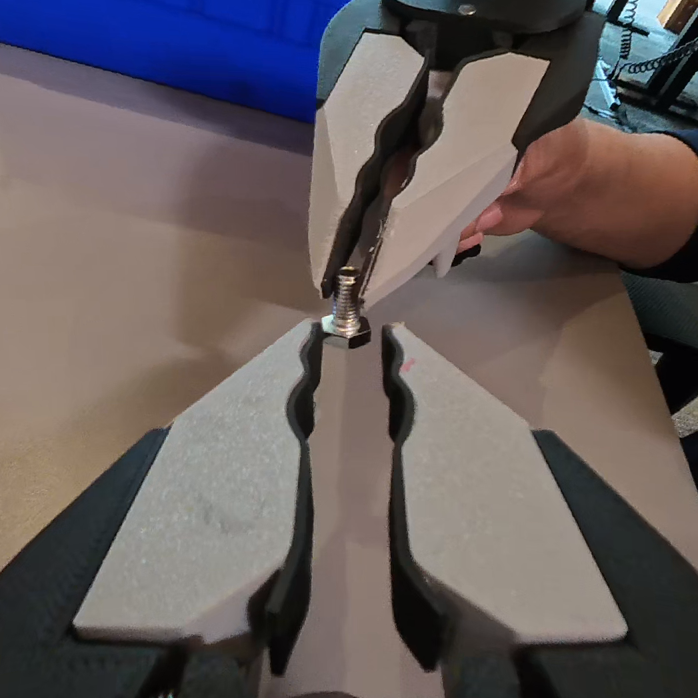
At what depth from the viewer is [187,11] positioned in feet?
1.064

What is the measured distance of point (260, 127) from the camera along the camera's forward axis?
1.195 ft

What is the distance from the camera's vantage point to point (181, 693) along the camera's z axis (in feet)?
0.182

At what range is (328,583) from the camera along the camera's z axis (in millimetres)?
190

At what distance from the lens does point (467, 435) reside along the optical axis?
93mm

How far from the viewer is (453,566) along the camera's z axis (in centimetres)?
6.9

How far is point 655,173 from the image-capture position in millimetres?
329

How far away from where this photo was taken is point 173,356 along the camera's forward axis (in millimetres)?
234

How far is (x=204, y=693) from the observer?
55mm
